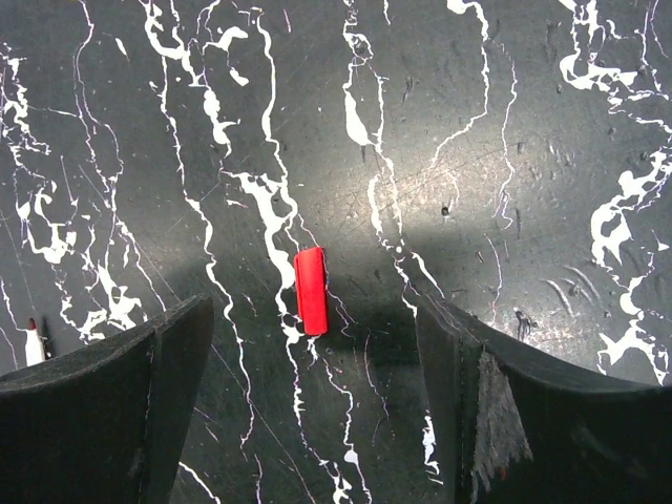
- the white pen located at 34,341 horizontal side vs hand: left
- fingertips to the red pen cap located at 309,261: 49 millimetres
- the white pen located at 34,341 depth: 232 millimetres
